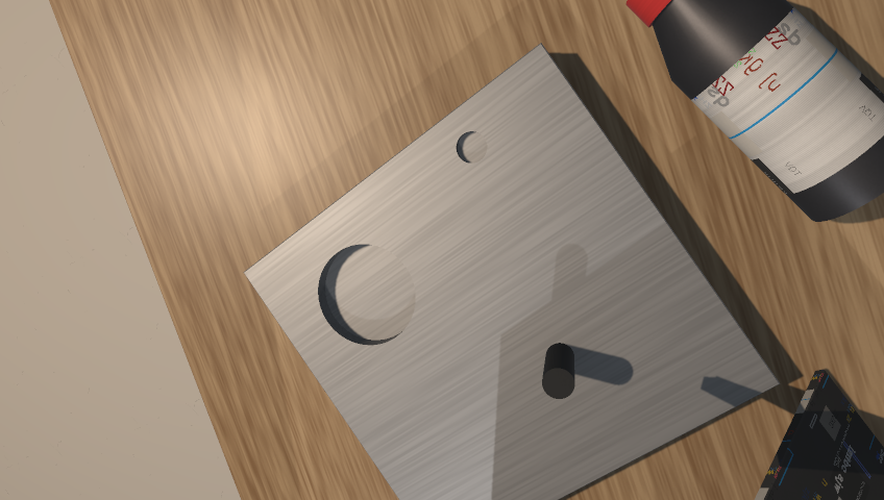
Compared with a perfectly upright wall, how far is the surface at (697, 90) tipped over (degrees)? 21
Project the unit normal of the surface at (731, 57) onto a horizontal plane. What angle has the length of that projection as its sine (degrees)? 23
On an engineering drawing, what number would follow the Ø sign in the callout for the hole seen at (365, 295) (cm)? 4.9
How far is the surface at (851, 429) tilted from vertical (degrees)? 40
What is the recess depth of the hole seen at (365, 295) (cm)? 0.8
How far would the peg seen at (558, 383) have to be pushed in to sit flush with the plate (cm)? 3.3
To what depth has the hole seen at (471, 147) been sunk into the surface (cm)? 0.3
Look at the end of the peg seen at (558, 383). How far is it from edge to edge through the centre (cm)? 1.2
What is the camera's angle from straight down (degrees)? 15
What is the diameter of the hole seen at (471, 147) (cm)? 1.4
